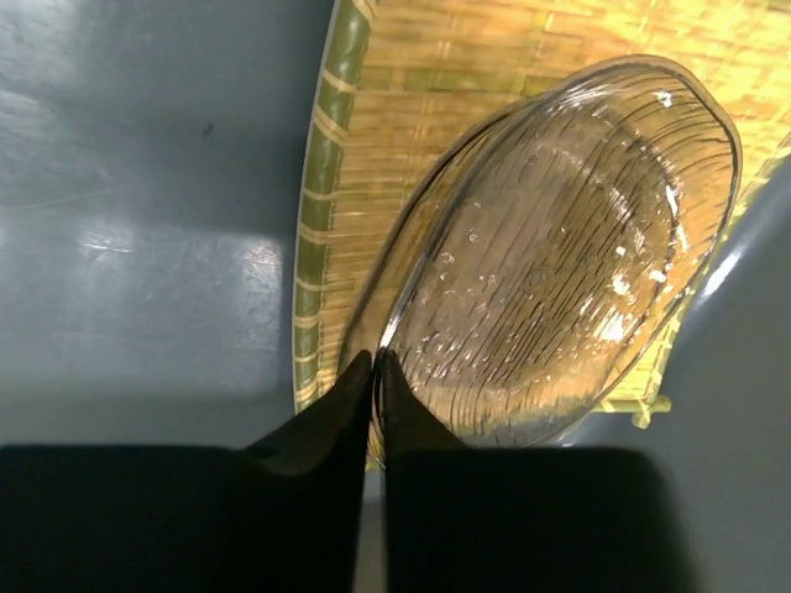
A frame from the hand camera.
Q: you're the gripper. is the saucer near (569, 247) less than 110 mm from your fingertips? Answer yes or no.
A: yes
